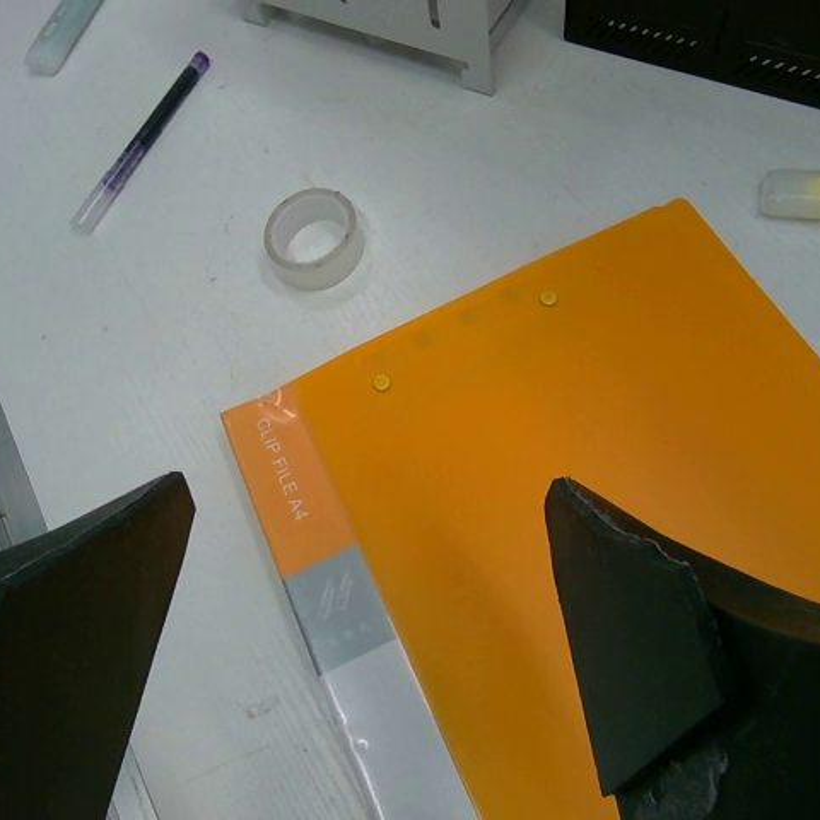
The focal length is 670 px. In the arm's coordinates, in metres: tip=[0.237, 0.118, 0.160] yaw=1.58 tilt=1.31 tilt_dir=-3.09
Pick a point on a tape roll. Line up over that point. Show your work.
Tape roll: pixel (313, 205)
Where the gripper would land: (433, 592)
Error right in the picture ≈ -0.061 m
Error up in the picture ≈ 0.204 m
Picture right, in the arm's axes = (cos(yaw), sin(yaw)) = (cos(1.58), sin(1.58)) = (-0.009, 1.000)
Picture up, in the arm's axes = (-sin(yaw), cos(yaw)) = (-1.000, -0.009)
Move = error right × picture right + error up × picture up = -0.061 × (-0.009, 1.000) + 0.204 × (-1.000, -0.009) = (-0.203, -0.063) m
New position = tip + move = (0.237, 0.118) + (-0.203, -0.063) = (0.034, 0.055) m
Length of the move = √((-0.203)² + (-0.063)²) = 0.213 m
Lined up already (within 0.02 m)? 0.213 ≥ 0.02, so no
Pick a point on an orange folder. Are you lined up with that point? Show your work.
Orange folder: pixel (627, 366)
Where the gripper would land: (433, 592)
Error right in the picture ≈ 0.088 m
Error up in the picture ≈ 0.096 m
Picture right, in the arm's axes = (cos(yaw), sin(yaw)) = (cos(1.58), sin(1.58)) = (-0.009, 1.000)
Picture up, in the arm's axes = (-sin(yaw), cos(yaw)) = (-1.000, -0.009)
Move = error right × picture right + error up × picture up = 0.088 × (-0.009, 1.000) + 0.096 × (-1.000, -0.009) = (-0.097, 0.087) m
New position = tip + move = (0.237, 0.118) + (-0.097, 0.087) = (0.140, 0.205) m
Length of the move = √((-0.097)² + 0.087²) = 0.130 m
Lined up (within 0.02 m)? 0.130 ≥ 0.02, so no
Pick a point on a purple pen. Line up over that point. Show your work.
Purple pen: pixel (108, 188)
Where the gripper would land: (433, 592)
Error right in the picture ≈ -0.193 m
Error up in the picture ≈ 0.242 m
Picture right, in the arm's axes = (cos(yaw), sin(yaw)) = (cos(1.58), sin(1.58)) = (-0.009, 1.000)
Picture up, in the arm's axes = (-sin(yaw), cos(yaw)) = (-1.000, -0.009)
Move = error right × picture right + error up × picture up = -0.193 × (-0.009, 1.000) + 0.242 × (-1.000, -0.009) = (-0.240, -0.195) m
New position = tip + move = (0.237, 0.118) + (-0.240, -0.195) = (-0.003, -0.077) m
Length of the move = √((-0.240)² + (-0.195)²) = 0.309 m
Lined up already (within 0.02 m)? 0.309 ≥ 0.02, so no
